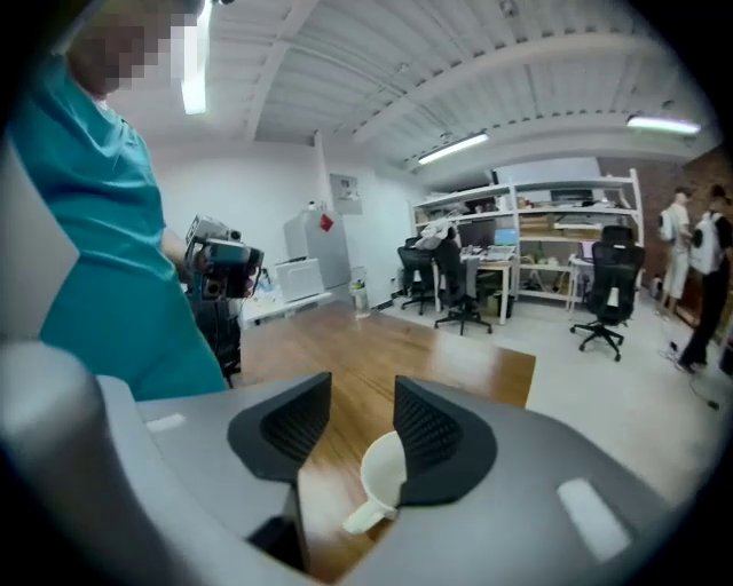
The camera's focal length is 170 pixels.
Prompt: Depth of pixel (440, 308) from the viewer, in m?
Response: Somewhere near 2.453 m.

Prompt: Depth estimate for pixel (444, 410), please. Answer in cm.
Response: About 6.1 cm from the camera.

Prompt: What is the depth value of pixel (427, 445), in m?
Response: Around 0.068 m.

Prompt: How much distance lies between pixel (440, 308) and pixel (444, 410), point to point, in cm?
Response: 263.2 cm or so.

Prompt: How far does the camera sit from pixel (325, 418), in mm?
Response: That's 97 mm.

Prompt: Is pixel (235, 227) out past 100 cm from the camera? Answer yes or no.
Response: Yes.

